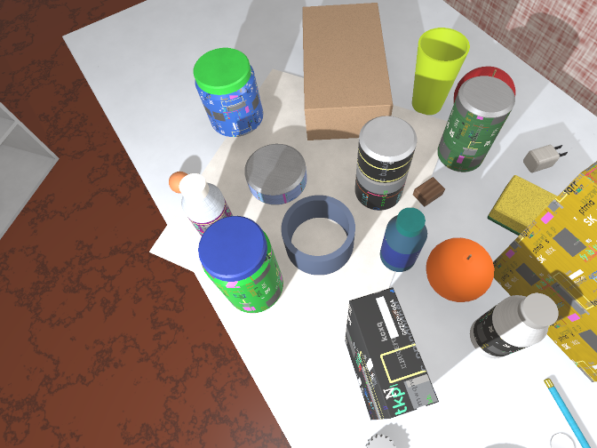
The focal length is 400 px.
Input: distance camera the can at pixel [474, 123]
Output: 470 mm
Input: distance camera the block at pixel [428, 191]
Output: 532 mm
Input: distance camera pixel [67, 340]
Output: 1478 mm
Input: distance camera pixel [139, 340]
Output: 1456 mm
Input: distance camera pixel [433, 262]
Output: 455 mm
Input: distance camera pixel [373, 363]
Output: 296 mm
